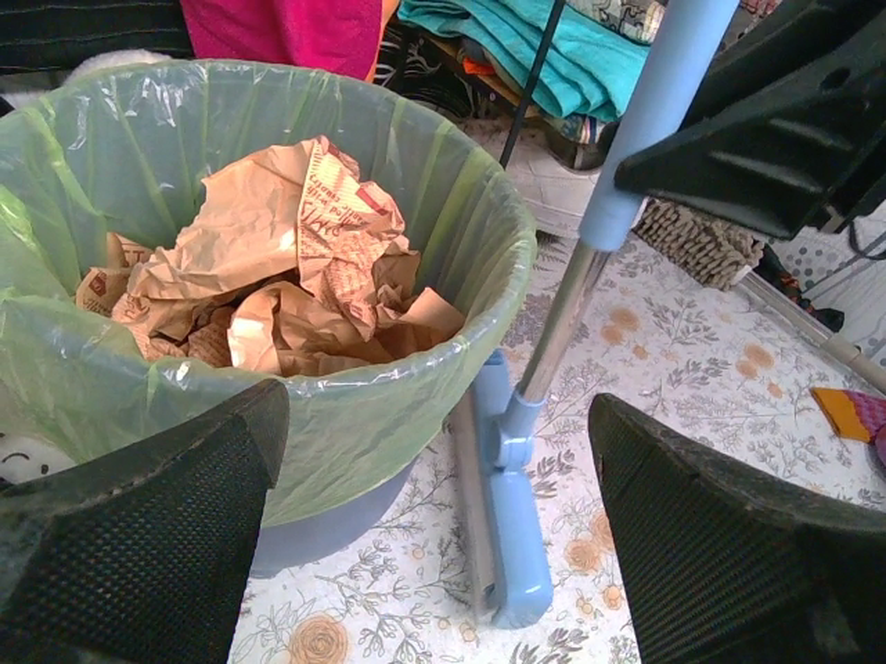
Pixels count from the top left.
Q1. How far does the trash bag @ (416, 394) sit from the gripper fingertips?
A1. 60 mm

